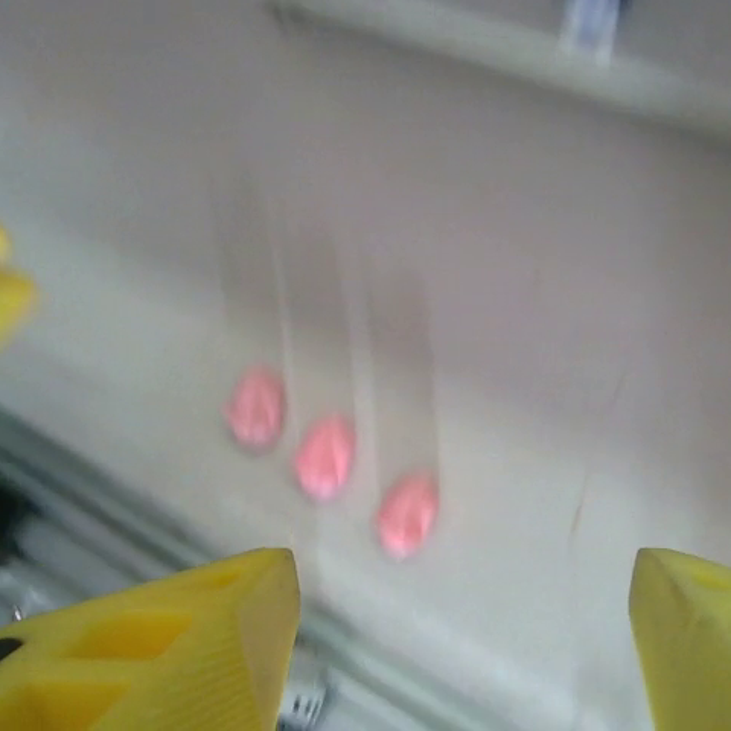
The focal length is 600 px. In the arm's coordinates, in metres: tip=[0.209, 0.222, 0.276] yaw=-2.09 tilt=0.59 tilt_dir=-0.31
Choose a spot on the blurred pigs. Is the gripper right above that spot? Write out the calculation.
Blurred pigs: pixel (325, 456)
Where the gripper would land: (523, 470)
Gap right in the image: about -0.115 m
Gap up in the image: about 0.008 m
Image right, in the arm's axes = (cos(yaw), sin(yaw)) = (cos(-2.09), sin(-2.09)) = (-0.496, -0.868)
Image up, in the arm's axes = (-sin(yaw), cos(yaw)) = (0.868, -0.496)
Move = gap right * image right + gap up * image up = -0.115 * (-0.496, -0.868) + 0.008 * (0.868, -0.496) = (0.064, 0.096) m
Goal = tip + move = (0.209, 0.222) + (0.064, 0.096) = (0.273, 0.318) m
Length of the move = sqrt(0.064^2 + 0.096^2) = 0.115 m
Lined up (within 0.02 m)? 0.115 >= 0.02, so no
